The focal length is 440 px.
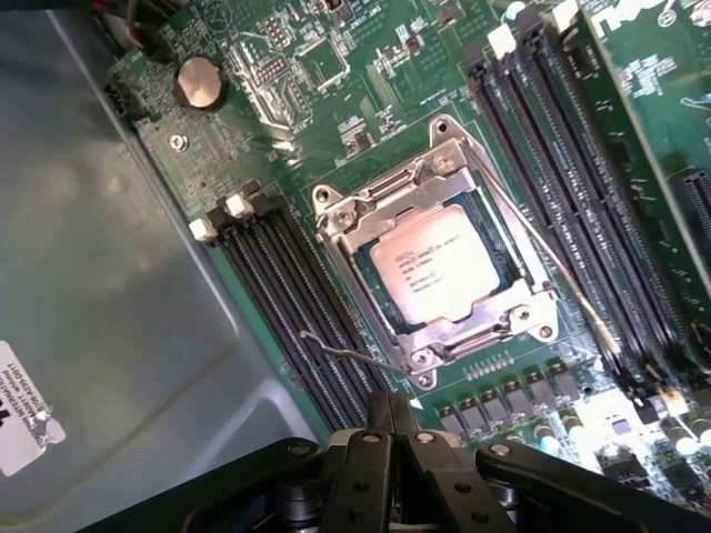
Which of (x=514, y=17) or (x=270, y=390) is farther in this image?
(x=270, y=390)

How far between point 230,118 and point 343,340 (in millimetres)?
110

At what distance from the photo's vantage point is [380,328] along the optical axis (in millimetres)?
195

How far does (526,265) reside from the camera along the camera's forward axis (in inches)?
6.91

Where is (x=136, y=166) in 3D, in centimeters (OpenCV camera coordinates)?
(-9.7, -4.7, 19.2)

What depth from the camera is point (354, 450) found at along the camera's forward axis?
0.10 metres

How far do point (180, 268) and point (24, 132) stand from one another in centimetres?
7.2

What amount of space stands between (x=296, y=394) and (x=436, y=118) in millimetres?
141

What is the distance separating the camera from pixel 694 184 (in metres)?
0.15

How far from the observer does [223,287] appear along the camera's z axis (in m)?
0.20

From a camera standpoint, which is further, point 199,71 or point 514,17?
point 199,71

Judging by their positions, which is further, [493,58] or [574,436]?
[574,436]

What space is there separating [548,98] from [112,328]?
17.2cm

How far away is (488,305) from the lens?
0.582 ft

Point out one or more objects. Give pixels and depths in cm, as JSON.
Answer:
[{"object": "cpu", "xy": [437, 264], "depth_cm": 17.7}, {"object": "green motherboard", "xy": [367, 66], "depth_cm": 17.2}]

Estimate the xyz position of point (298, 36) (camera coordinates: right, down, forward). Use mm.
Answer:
(-23, -95, 175)

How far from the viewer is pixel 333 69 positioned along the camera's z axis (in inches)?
6.89

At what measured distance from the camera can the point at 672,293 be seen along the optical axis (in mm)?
166
